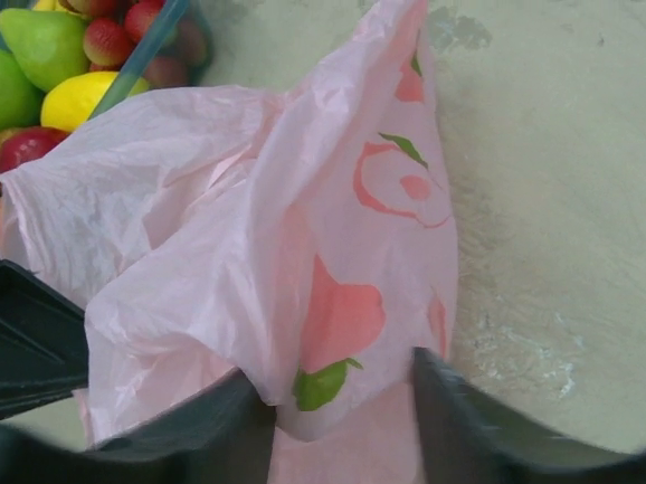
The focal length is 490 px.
Query: When the gripper slides sideways to push the yellow fruit at (x=69, y=105), which side of the gripper trails, right or left, from the camera's view?
(A) left (B) right
Result: (B) right
Query: If the image gets a direction arrow showing which way the gripper must move to reach the yellow fruit at (x=69, y=105), does it point right or left?
(A) left (B) right
Result: (A) left
